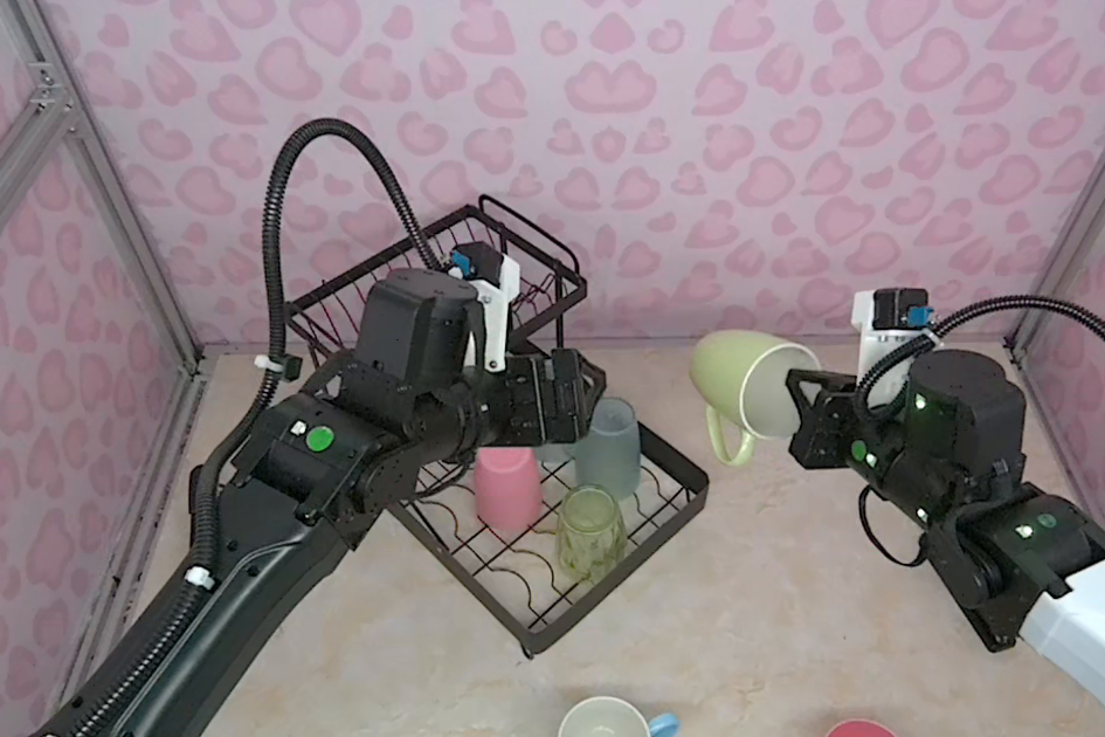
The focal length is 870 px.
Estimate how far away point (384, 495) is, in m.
0.50
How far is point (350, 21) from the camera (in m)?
0.92
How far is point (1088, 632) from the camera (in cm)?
49.2
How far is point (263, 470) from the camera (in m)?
0.48
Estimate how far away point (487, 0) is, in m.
0.91
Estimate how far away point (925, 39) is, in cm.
94.2
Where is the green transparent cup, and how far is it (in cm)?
(592, 537), 91.9 cm
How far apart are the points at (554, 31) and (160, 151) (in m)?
0.48
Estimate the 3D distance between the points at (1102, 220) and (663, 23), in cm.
59.6
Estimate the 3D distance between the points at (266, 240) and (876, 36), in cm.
73.9
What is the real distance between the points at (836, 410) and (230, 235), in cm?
81.7
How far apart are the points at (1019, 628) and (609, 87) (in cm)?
71.0
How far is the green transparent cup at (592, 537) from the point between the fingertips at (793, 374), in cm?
28.3
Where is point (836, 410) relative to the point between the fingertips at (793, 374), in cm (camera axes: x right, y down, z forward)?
0.5, 3.2, -10.3
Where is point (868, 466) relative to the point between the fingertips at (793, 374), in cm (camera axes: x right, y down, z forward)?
2.3, 7.3, -11.9
